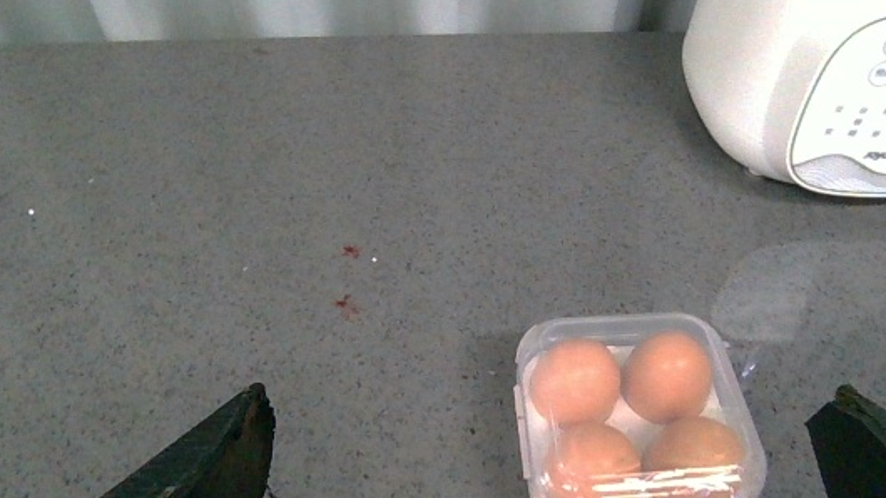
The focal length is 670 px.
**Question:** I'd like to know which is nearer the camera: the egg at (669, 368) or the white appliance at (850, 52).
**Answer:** egg

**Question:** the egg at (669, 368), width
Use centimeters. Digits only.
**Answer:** 4.0

